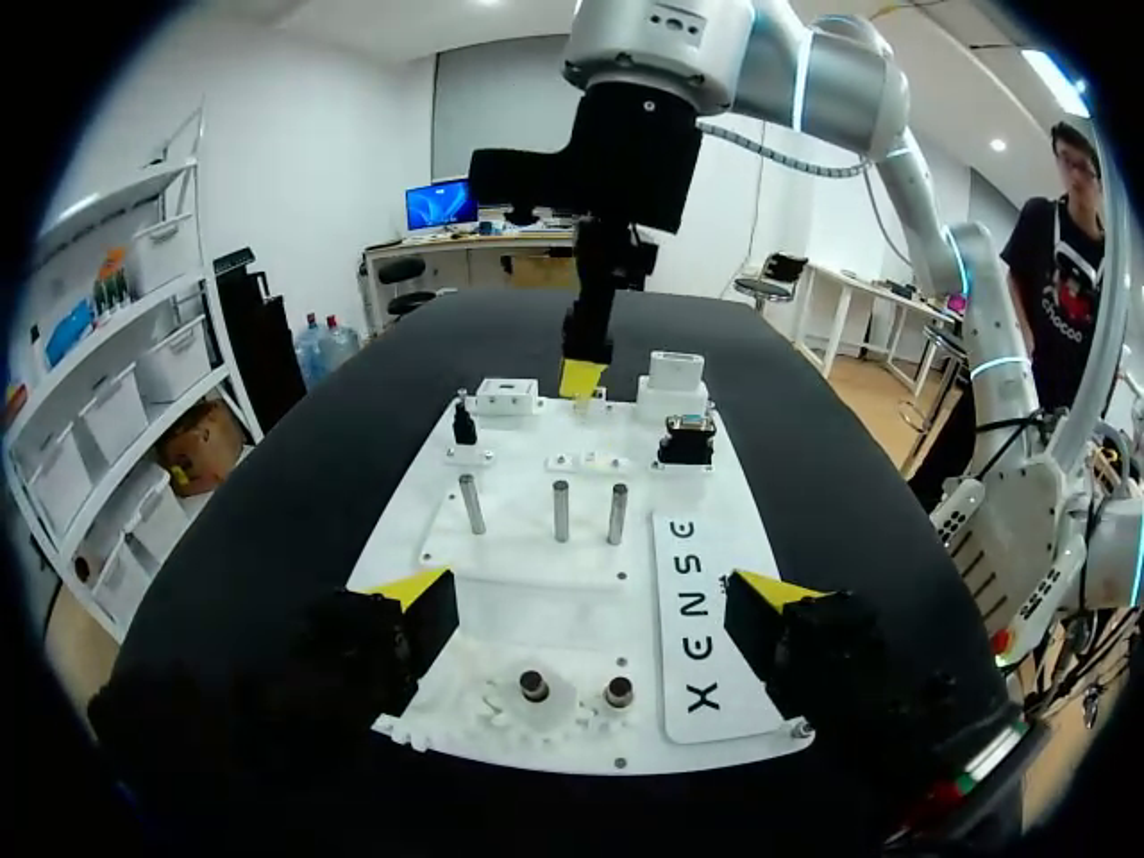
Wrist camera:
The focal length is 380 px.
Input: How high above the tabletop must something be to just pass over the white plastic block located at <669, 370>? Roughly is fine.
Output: 63mm.
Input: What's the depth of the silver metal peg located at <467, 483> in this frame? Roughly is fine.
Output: 193mm.
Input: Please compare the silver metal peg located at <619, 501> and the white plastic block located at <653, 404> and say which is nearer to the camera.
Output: The silver metal peg.
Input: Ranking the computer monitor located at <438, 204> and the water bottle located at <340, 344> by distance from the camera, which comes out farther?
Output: The computer monitor.
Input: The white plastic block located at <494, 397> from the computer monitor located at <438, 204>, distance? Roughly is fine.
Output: 3014mm.
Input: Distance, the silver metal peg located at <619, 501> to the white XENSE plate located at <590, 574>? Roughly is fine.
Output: 44mm.
